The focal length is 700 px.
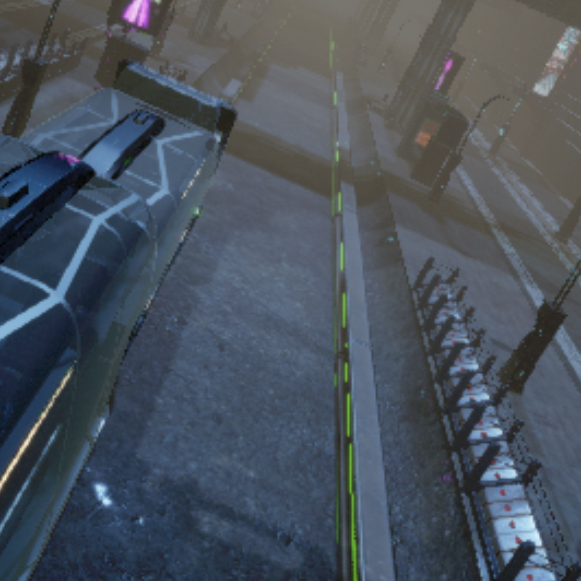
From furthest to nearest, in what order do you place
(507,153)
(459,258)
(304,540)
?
1. (507,153)
2. (459,258)
3. (304,540)

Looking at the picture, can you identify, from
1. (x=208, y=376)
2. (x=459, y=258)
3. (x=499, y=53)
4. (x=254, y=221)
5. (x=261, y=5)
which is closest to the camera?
(x=208, y=376)

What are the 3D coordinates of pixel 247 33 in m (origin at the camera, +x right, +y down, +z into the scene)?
(-3.49, -20.81, 53.49)

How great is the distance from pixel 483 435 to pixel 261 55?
38.5 metres

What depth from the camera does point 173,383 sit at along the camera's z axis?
1540cm

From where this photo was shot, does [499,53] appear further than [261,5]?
Yes

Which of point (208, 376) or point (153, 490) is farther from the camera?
point (208, 376)

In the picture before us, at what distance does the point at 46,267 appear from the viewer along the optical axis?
994 cm

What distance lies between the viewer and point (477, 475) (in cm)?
1462

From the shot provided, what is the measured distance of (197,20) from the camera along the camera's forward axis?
131ft

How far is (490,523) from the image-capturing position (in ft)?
46.1

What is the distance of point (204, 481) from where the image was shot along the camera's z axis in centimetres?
1361

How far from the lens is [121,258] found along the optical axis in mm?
10131

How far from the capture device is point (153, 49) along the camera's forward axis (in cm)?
3255

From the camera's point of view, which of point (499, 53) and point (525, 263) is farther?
point (499, 53)

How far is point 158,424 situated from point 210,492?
165 cm

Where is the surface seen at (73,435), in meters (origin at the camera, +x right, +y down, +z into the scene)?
(-2.53, 1.57, 8.54)

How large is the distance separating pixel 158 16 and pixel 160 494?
17.4m

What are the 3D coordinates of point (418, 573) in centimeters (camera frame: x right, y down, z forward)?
(218, 471, 1386)

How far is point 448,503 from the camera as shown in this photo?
14933 millimetres

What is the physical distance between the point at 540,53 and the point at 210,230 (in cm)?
5091

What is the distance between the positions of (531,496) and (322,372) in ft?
17.3

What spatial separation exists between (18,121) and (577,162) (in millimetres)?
40066
